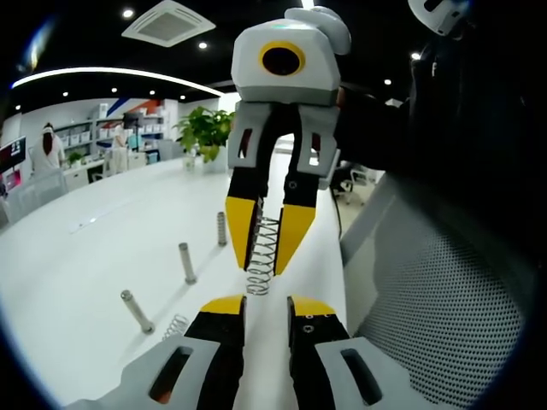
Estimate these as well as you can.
I'd like the distance from the camera to the end pin at 137,311. Use centimeters. Roughly is fine.
11

hey which is further back, the spot at 141,234 or the spring at 176,326
spot at 141,234

Which is nearer to the camera, would you say: the spot at 406,199 or the spot at 146,149?
spot at 406,199

Is it the case that the spot at 383,79 lies farther from the camera than the spot at 246,195?
Yep

Estimate the distance between the camera and the spot at 195,250. Use centimeters. Roughly is fine.
27

Please tell me the depth of the spot at 210,332 as seen from the camera. Use centimeters. Roughly is fine.
6

If you stretched a string from the spot at 146,149 straight to the end pin at 137,311, how long would it be, in centimeters? Roughly is fine.
486

